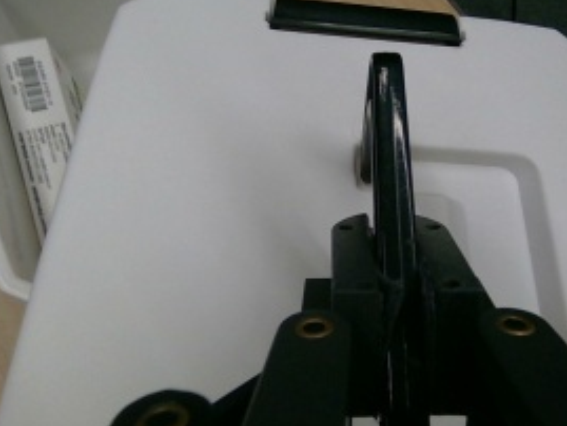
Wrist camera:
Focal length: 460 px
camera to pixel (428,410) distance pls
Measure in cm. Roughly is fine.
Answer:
roughly 7 cm
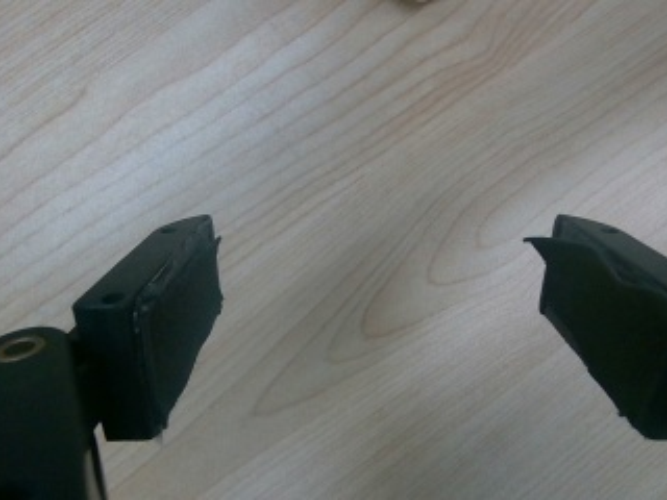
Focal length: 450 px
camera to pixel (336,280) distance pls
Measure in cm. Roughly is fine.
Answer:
roughly 16 cm
